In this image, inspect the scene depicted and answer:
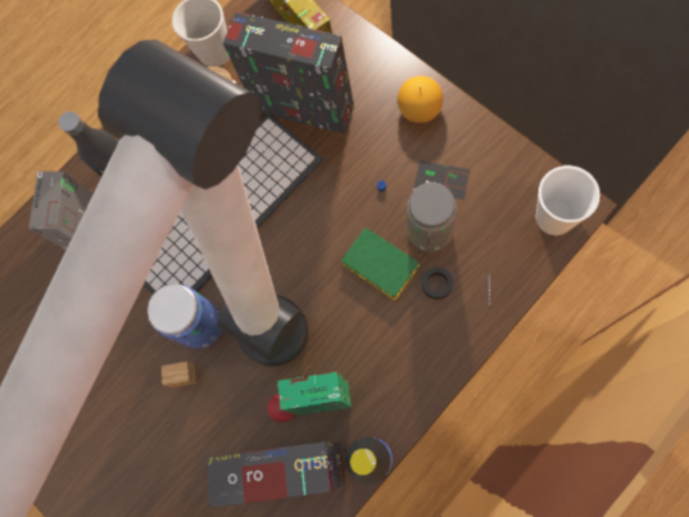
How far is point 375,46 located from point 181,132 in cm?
83.2

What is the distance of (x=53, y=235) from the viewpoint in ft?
3.60

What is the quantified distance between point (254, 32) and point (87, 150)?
308 mm

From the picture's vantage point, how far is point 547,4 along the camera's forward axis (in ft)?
4.64

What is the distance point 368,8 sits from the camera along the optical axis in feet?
7.46

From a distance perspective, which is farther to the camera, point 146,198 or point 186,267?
point 186,267

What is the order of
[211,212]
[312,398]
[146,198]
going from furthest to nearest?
[312,398] > [211,212] > [146,198]

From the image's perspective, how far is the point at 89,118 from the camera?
2268 millimetres

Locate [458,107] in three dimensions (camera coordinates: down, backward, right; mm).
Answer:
(-260, -1236, 196)

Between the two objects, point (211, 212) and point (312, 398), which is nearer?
point (211, 212)

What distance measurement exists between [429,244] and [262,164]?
1.047 ft

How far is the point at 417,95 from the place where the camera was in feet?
3.85

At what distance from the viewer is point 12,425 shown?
22.50 inches

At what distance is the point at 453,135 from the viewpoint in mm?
1224

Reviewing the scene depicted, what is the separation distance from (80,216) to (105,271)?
63.5cm

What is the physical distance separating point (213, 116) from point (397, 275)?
66.8 cm

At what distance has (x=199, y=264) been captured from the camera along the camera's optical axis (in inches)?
46.87

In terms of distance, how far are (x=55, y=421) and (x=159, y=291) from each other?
1.566ft

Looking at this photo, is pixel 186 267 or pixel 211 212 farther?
pixel 186 267

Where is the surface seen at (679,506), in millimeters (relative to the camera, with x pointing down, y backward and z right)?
(624, -1829, 844)

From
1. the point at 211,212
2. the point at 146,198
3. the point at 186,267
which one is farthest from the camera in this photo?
the point at 186,267

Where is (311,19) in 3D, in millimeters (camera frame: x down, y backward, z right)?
(-399, -1203, -56)

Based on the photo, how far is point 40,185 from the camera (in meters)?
1.08
